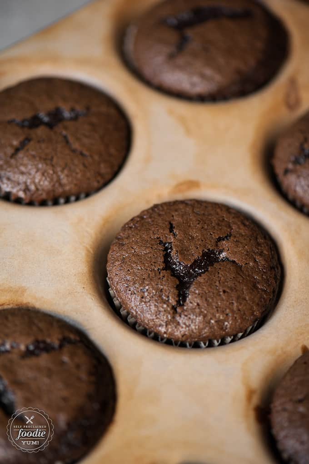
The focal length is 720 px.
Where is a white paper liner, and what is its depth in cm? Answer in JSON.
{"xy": [170, 341], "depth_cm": 28.2}
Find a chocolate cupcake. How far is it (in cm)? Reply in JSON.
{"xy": [193, 273], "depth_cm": 28.6}
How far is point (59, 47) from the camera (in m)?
0.37
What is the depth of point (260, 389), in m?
0.26
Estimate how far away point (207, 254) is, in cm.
29.1
